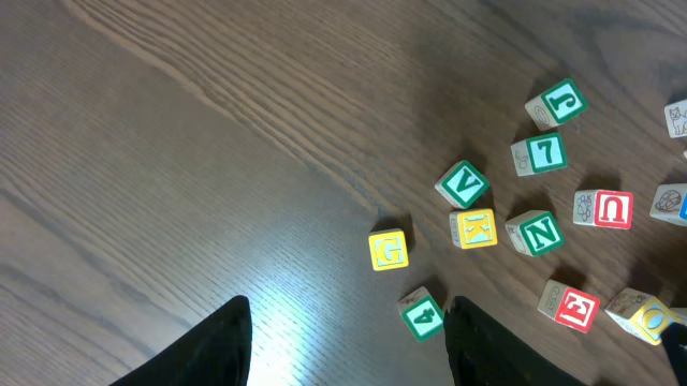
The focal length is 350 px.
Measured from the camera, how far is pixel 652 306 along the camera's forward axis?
0.920ft

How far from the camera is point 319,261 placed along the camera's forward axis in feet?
1.073

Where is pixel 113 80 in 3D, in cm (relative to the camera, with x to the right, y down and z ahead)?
(-23.2, -11.2, 34.4)

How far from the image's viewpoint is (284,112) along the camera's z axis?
1.092 feet

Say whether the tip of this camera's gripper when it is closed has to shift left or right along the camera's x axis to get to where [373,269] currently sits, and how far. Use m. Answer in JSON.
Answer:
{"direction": "right", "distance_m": 0.026}

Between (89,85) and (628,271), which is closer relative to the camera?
(628,271)

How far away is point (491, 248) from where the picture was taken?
0.318 meters

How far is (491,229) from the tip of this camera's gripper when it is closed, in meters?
0.229

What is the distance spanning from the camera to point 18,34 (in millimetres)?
351

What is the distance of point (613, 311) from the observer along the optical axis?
0.300 metres

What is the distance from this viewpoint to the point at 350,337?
32.4 centimetres

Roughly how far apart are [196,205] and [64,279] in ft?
0.503

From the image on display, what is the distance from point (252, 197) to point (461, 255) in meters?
0.202

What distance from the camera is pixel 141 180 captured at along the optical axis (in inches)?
13.36

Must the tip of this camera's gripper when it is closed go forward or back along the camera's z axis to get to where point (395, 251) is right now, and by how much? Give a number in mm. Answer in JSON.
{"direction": "forward", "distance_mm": 198}

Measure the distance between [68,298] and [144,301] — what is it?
0.258 ft

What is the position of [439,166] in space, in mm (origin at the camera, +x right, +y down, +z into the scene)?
(87, -25, 323)

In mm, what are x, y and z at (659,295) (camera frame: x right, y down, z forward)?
(281, 91, 309)

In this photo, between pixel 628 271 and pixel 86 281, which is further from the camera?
pixel 86 281

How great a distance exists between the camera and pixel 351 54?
331mm

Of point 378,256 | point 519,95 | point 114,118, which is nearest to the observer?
point 378,256

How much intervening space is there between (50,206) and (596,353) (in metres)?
0.537

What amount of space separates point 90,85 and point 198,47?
116 millimetres

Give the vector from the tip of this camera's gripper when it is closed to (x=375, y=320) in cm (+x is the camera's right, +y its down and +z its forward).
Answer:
(2.8, 8.4, 22.7)

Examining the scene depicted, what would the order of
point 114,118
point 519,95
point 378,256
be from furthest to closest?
point 114,118 → point 519,95 → point 378,256

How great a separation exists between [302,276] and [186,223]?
0.404ft
